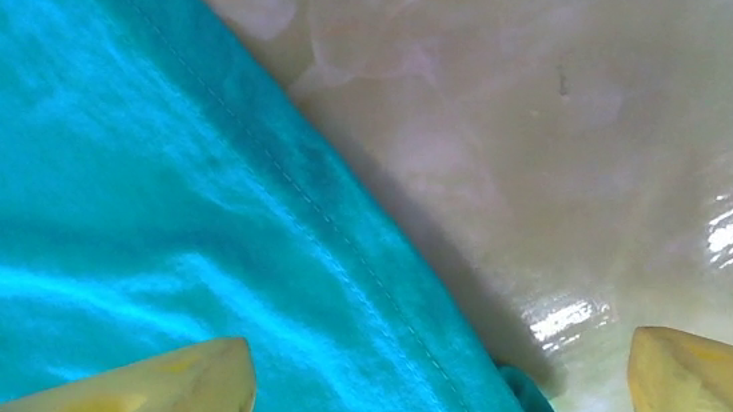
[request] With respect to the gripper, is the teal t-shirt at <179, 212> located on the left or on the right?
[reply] Confirmed: left.
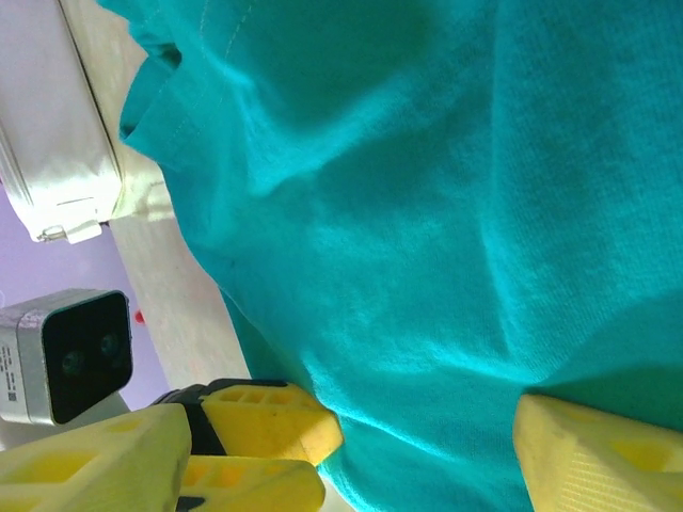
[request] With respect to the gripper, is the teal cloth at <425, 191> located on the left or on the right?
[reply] Confirmed: right.
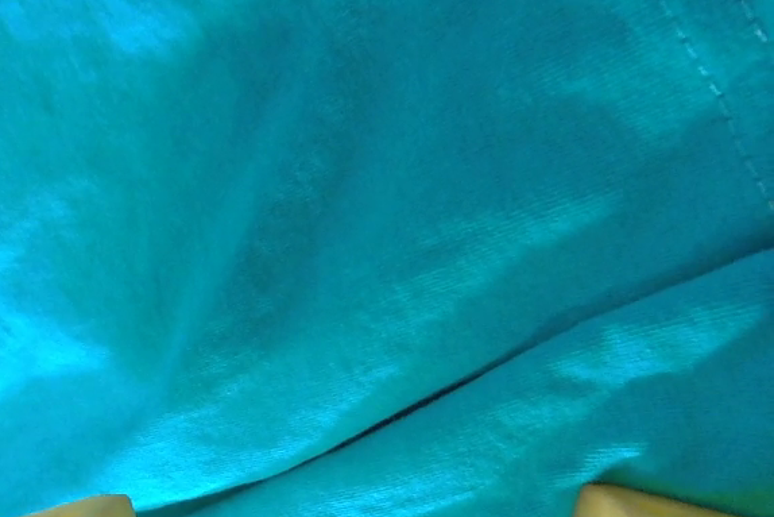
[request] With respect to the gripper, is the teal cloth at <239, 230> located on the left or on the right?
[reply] Confirmed: left.
